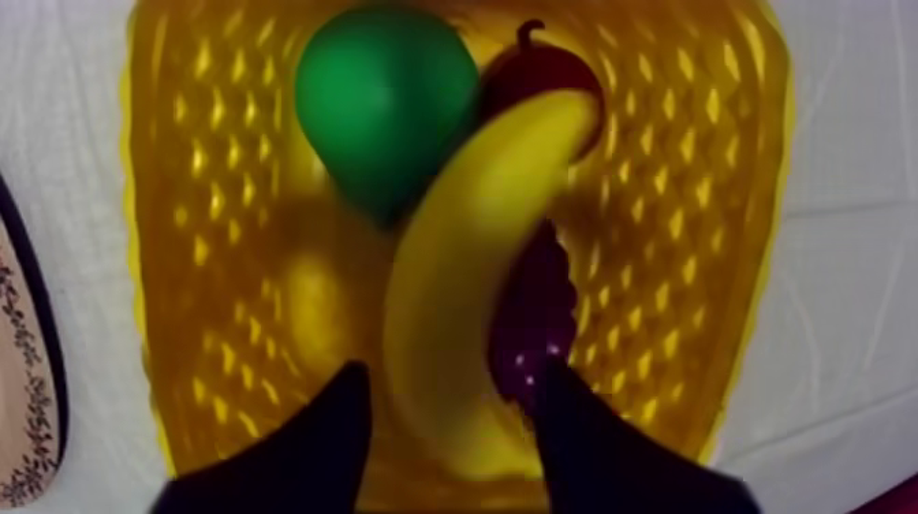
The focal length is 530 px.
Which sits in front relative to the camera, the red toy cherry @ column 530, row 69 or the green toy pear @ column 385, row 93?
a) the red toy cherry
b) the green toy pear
b
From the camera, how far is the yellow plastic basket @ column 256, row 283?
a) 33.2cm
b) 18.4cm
b
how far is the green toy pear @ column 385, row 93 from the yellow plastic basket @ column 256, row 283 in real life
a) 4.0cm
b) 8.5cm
b
